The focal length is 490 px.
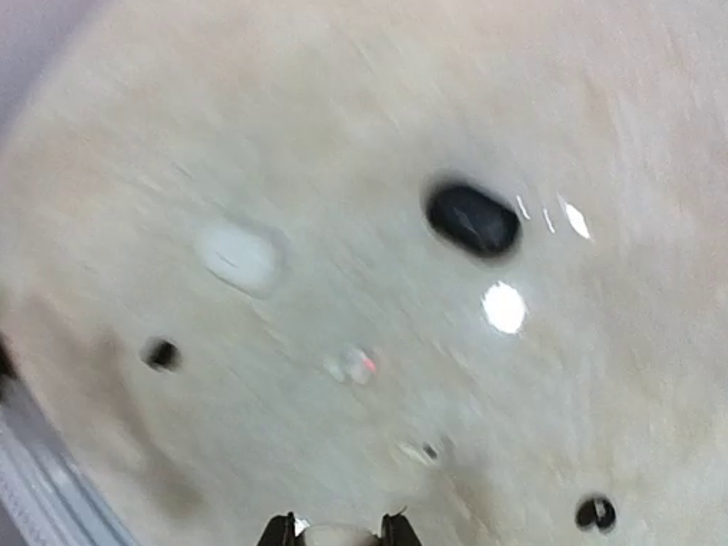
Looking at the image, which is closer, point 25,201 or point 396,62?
point 396,62

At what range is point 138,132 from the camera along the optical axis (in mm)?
424

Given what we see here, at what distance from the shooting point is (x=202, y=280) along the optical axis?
1.204ft

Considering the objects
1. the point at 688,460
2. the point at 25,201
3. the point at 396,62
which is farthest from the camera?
the point at 25,201

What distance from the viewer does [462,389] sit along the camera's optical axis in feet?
0.99

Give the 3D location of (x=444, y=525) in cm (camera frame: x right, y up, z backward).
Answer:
(5.4, -16.1, -28.3)

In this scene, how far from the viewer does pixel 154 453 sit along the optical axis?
0.34 metres

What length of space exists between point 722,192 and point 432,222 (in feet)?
0.71

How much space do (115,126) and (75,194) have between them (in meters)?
0.08

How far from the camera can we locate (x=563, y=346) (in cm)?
29.2

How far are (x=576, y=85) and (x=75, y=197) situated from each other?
466mm

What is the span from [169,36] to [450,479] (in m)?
0.49

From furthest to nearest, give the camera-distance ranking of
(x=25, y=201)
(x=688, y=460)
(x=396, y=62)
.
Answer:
(x=25, y=201), (x=396, y=62), (x=688, y=460)

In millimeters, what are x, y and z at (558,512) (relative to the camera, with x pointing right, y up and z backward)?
(125, -150, -268)

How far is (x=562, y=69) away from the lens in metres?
0.33

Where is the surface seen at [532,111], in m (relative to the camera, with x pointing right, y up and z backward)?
(0.124, 0.118, -0.332)

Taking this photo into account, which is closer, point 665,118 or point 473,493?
point 473,493

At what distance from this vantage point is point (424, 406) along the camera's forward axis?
0.30 m

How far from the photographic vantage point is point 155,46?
0.45 metres

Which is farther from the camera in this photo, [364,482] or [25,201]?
[25,201]

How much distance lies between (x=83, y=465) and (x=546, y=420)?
14.79 inches

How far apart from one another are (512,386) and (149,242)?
30.8cm

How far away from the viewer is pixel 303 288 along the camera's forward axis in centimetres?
34.4
